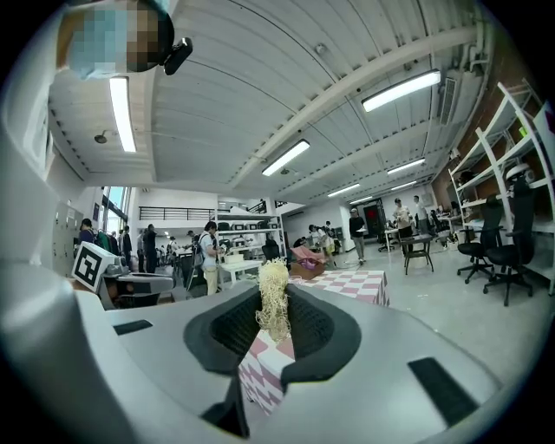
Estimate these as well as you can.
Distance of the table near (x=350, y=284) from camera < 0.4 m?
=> no
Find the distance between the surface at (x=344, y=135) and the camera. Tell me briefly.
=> The distance between the lens and the surface at (x=344, y=135) is 2.255 m.
